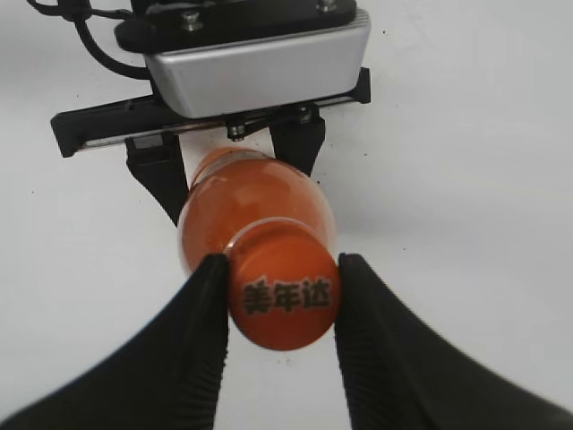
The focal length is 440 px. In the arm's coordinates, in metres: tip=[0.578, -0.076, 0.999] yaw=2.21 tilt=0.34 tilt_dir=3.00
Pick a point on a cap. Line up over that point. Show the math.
Cap: at (284, 290)
Going straight down, the gripper lands at: (284, 290)
Offset right in the image ≈ -0.004 m
Offset up in the image ≈ 0.005 m
Image right, in the arm's axes = (cos(yaw), sin(yaw)) = (cos(2.21), sin(2.21)) = (-0.597, 0.803)
Image up, in the arm's axes = (-sin(yaw), cos(yaw)) = (-0.803, -0.597)
Move = offset right × image right + offset up × image up = -0.004 × (-0.597, 0.803) + 0.005 × (-0.803, -0.597) = (-0.002, -0.006) m
Goal = tip + move = (0.578, -0.076) + (-0.002, -0.006) = (0.576, -0.082) m
Distance to move = √((-0.002)² + (-0.006)²) = 0.006 m
Lined up already (within 0.02 m)? 0.006 < 0.02, so yes
